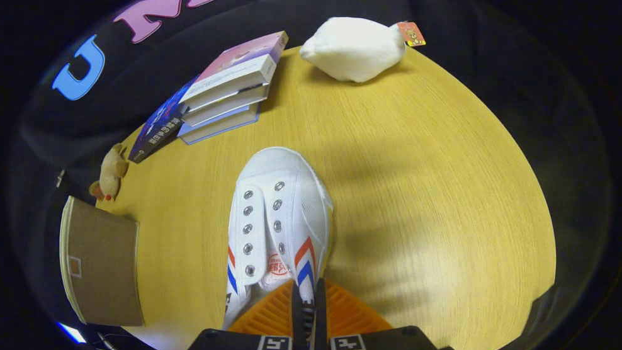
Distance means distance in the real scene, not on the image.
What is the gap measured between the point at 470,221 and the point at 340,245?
0.14 metres

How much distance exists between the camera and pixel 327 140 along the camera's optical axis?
26.0 cm

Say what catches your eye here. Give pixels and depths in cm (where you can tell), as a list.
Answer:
- white plush toy [353,50]: 23.4 cm
- round yellow wooden table [425,216]: 17.1 cm
- brown cardboard box [105,267]

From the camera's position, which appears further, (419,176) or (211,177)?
(211,177)

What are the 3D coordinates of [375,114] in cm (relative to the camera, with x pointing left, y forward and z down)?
(-8.7, 26.3, -9.7)

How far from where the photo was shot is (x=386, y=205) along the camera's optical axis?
0.625 feet

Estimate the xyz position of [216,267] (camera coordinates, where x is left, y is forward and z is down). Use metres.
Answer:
(0.116, 0.209, 0.125)

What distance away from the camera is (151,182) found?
1.166ft

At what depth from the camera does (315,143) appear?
0.26 metres

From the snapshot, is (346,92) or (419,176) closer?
(419,176)

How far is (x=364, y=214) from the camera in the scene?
19.2 centimetres

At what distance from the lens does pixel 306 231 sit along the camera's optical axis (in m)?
0.13

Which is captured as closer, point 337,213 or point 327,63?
point 337,213

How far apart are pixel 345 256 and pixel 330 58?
0.963ft

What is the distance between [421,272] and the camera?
14.5 cm

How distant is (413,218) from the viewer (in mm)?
175

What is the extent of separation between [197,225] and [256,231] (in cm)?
16.7

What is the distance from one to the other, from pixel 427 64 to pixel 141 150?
67.7 centimetres
